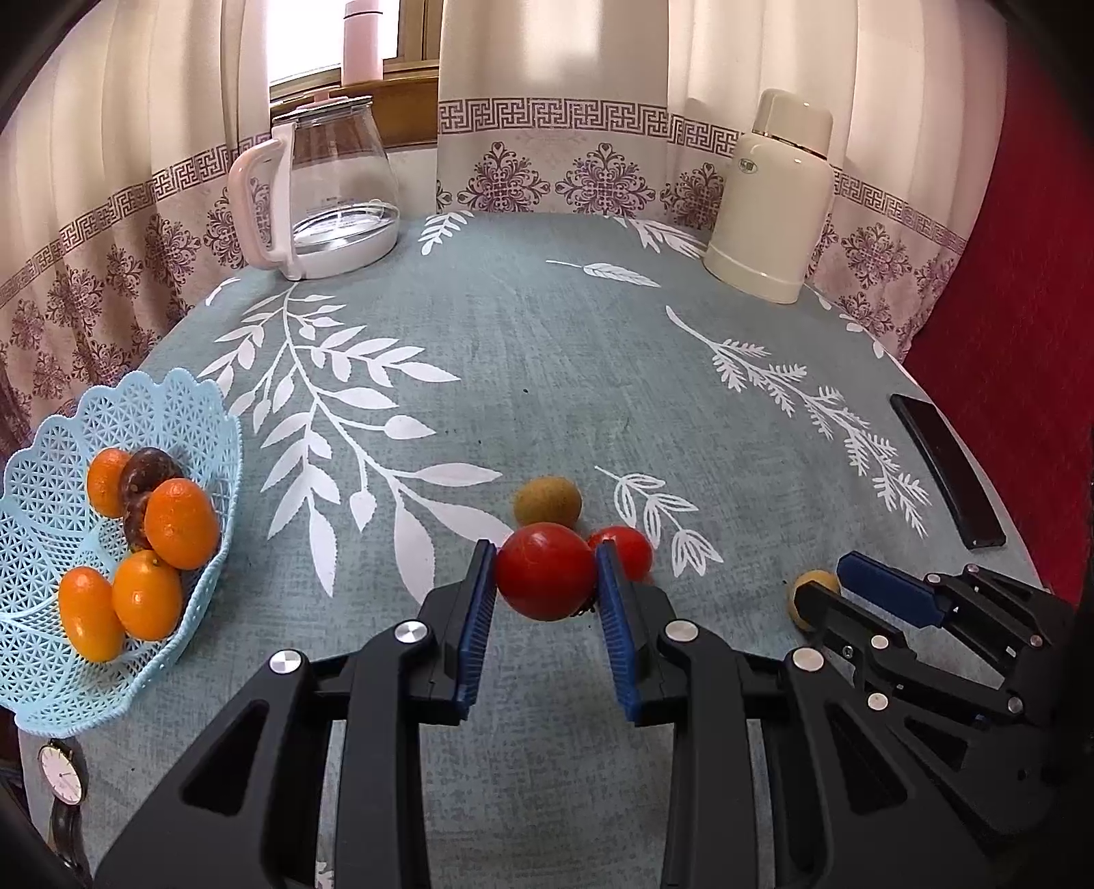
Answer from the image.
Query: Suppose someone stood far beyond both objects, looking straight back toward the camera. Which would be farther from them, the small yellow fruit at pixel [548, 498] or the red tomato at pixel [545, 569]?
Options: the red tomato | the small yellow fruit
Result: the red tomato
Query: Suppose the light blue lattice basket at pixel [199, 433] gets bumped leftward in the photo. Does that move it toward the centre?
Options: no | yes
Result: no
